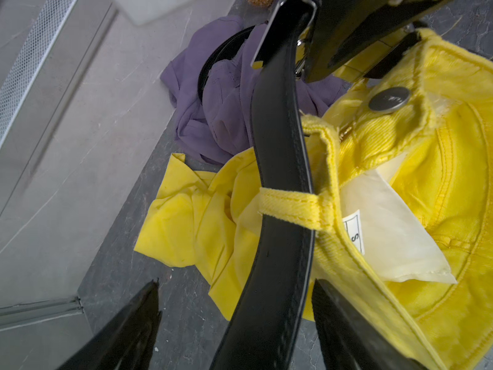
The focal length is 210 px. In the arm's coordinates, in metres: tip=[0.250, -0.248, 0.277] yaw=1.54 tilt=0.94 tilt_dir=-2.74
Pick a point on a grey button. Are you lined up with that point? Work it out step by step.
Grey button: at (389, 100)
Going straight down, the gripper lands at: (325, 267)
Gap right in the picture ≈ 0.077 m
Gap up in the picture ≈ 0.081 m
Picture right, in the arm's axes = (cos(yaw), sin(yaw)) = (cos(1.54), sin(1.54)) = (0.031, 1.000)
Picture up, in the arm's axes = (-sin(yaw), cos(yaw)) = (-1.000, 0.031)
Move = gap right * picture right + gap up * picture up = 0.077 * (0.031, 1.000) + 0.081 * (-1.000, 0.031) = (-0.079, 0.080) m
New position = tip + move = (0.250, -0.248) + (-0.079, 0.080) = (0.171, -0.168) m
Distance to move = sqrt((-0.079)^2 + 0.080^2) = 0.112 m
Lined up (within 0.02 m)? 0.112 >= 0.02, so no
